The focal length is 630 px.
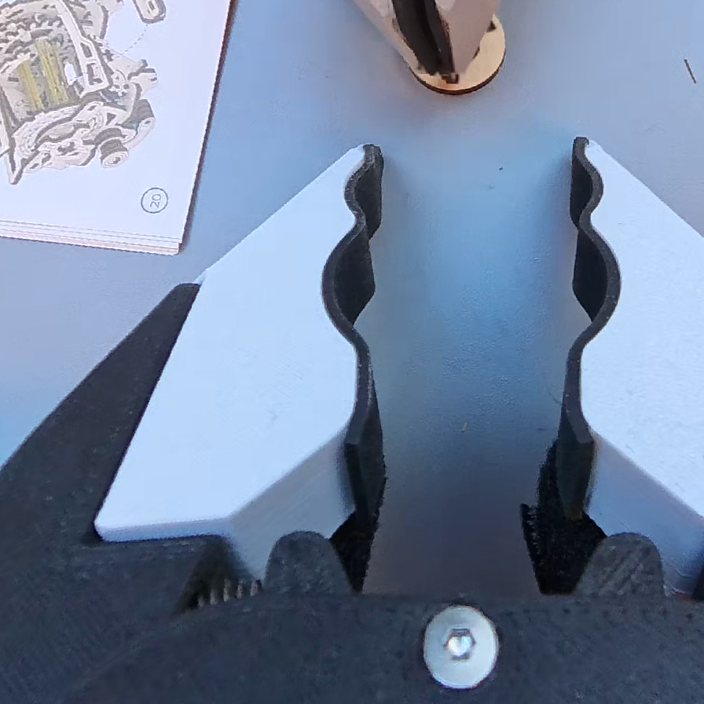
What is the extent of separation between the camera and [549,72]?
14.3 centimetres

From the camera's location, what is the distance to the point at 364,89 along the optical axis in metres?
0.15

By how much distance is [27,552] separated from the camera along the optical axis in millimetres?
74

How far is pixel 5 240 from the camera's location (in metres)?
0.17

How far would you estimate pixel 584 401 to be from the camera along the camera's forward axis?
0.07 meters

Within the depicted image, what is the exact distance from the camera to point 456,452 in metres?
0.15

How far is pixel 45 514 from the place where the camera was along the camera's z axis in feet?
0.25

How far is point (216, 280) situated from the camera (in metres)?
0.10

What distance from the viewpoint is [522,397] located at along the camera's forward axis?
0.15 m
